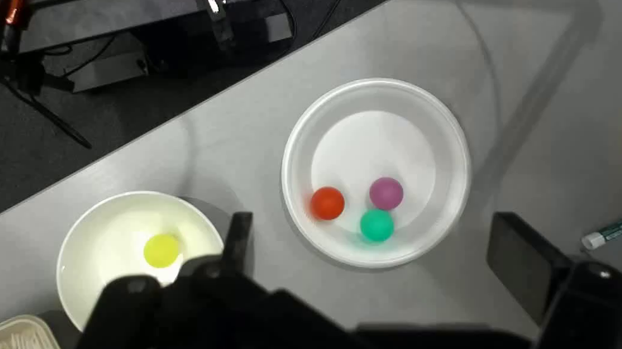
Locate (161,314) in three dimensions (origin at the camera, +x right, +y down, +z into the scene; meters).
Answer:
(-0.037, 0.034, 0.106)

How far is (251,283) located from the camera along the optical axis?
0.364ft

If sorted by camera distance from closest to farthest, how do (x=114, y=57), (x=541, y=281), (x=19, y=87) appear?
1. (x=541, y=281)
2. (x=19, y=87)
3. (x=114, y=57)

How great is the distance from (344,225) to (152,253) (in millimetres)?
231

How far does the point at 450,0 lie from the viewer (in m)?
0.536

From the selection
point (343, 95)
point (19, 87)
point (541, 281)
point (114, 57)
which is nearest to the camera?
point (541, 281)

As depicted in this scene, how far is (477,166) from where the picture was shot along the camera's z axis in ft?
1.834

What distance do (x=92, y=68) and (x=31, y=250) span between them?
2.688 ft

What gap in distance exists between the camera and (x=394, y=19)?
1.746 feet

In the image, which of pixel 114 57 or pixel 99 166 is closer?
pixel 99 166

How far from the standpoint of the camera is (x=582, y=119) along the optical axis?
567 millimetres

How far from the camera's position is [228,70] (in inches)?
51.41

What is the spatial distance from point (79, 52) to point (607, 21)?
1215 millimetres

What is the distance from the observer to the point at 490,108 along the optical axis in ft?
1.814

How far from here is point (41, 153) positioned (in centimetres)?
128.3

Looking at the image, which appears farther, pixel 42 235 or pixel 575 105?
pixel 575 105

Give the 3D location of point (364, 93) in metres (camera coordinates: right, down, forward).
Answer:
(0.061, -0.092, 0.503)

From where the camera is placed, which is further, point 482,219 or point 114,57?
point 114,57

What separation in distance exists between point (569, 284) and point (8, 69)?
2.032 feet

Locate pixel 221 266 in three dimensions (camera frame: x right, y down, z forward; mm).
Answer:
(-24, 25, 117)

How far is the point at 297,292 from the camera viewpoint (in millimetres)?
556

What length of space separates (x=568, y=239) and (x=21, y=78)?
0.733 metres

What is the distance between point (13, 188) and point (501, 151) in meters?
1.355
